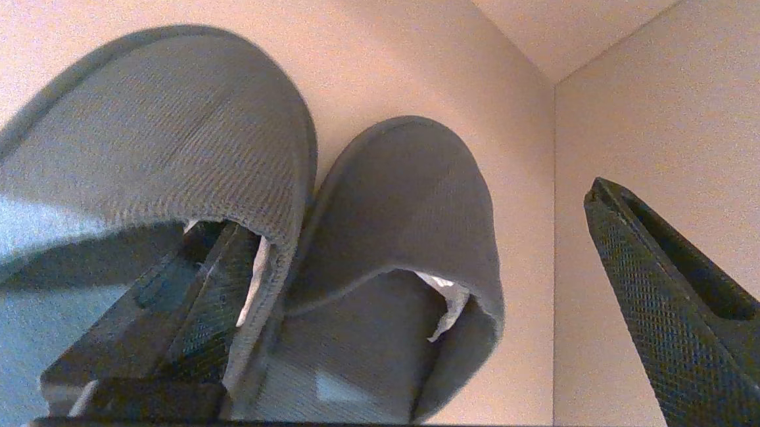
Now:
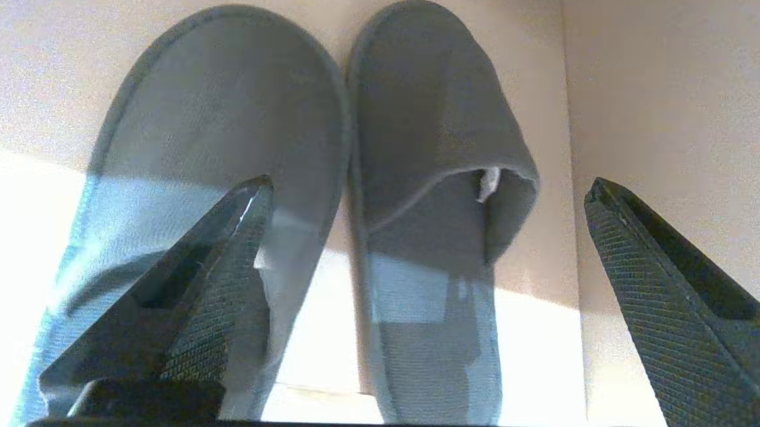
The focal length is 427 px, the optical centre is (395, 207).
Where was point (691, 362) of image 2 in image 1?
on the gripper
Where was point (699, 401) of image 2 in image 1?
on the gripper
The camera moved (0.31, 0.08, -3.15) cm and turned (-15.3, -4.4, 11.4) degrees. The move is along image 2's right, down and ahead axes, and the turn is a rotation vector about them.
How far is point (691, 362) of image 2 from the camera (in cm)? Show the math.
Same point in image 1: it moves with the camera, so can't triangulate
Estimated depth ≈ 7.8 cm
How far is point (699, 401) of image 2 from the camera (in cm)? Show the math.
Same point in image 1: it moves with the camera, so can't triangulate
Estimated depth ≈ 7.7 cm
